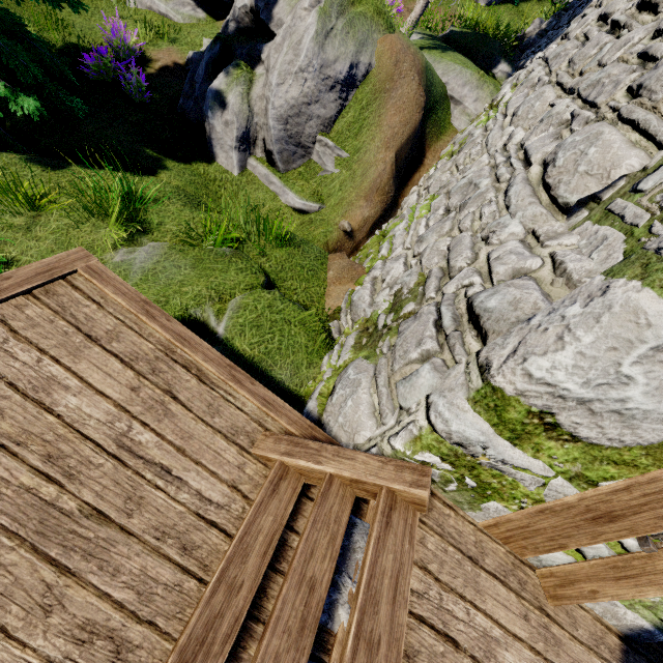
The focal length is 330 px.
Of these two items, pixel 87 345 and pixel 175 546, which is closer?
pixel 175 546

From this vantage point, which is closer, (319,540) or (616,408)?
(616,408)

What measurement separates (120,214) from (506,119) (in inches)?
227

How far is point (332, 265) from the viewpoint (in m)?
5.14

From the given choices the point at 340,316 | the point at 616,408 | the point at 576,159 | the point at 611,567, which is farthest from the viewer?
the point at 340,316

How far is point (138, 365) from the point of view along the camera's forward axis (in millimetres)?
2148

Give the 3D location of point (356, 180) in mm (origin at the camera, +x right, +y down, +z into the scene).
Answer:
(452, -2684, 5902)

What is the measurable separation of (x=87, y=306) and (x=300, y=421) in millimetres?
1663

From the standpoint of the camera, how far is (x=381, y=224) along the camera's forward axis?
247 inches

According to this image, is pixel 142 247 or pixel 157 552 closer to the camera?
pixel 157 552

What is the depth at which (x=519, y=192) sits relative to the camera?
2.99 metres

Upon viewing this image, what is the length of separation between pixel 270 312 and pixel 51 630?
299 cm

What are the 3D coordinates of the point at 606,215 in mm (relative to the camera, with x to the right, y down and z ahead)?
(1898, -797, 2287)

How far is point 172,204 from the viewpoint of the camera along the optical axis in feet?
16.1

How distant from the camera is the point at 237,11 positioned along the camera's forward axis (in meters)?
6.14

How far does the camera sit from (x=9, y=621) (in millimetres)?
1284

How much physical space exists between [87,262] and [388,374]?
7.69 ft

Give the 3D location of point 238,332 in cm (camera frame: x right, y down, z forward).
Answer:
(-103, 1, 368)

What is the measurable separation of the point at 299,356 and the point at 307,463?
183cm

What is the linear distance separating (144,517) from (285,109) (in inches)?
224

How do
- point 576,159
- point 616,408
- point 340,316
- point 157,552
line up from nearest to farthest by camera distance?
point 616,408 < point 157,552 < point 576,159 < point 340,316

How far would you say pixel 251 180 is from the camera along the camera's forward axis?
20.1 feet

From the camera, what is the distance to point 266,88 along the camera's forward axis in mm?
5590
